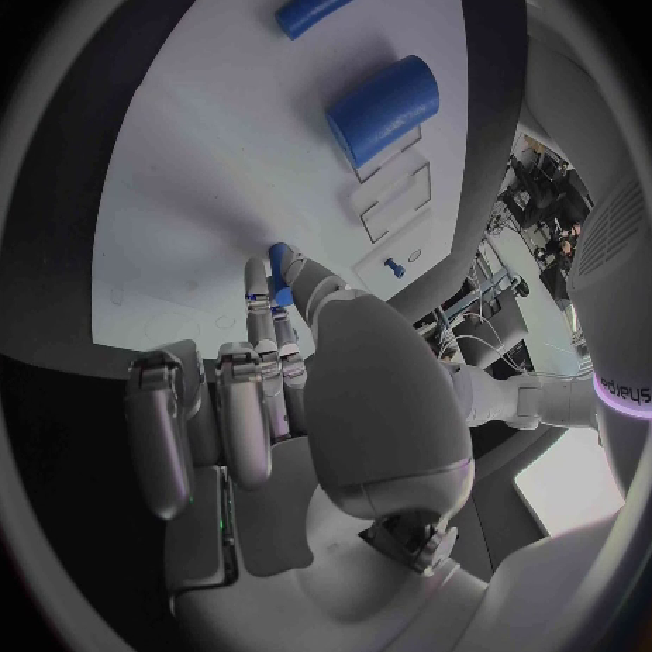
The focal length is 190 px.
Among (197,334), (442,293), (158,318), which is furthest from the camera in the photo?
(442,293)

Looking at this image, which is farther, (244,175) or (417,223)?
(417,223)

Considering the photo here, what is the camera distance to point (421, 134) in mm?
108

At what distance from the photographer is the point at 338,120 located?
72mm

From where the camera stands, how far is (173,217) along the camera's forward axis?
9.1 cm

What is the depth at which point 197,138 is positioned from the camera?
66 mm

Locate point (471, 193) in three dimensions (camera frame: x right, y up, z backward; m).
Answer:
(0.201, 0.146, -0.191)

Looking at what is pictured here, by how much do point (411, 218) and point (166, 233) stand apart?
0.747 feet

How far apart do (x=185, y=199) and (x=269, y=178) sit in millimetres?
55

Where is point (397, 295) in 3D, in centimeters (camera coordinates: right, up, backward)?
(14.5, 5.0, -36.5)

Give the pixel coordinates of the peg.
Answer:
[279,278]

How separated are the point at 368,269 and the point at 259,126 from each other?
184mm

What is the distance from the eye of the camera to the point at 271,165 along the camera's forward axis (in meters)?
0.098

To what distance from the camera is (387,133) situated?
75 mm

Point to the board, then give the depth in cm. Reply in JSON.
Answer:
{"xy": [203, 185], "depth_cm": 8.7}

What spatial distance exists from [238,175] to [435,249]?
0.293 m

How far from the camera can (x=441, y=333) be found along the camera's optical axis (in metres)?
1.340

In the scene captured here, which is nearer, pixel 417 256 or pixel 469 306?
pixel 417 256

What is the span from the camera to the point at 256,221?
0.412ft
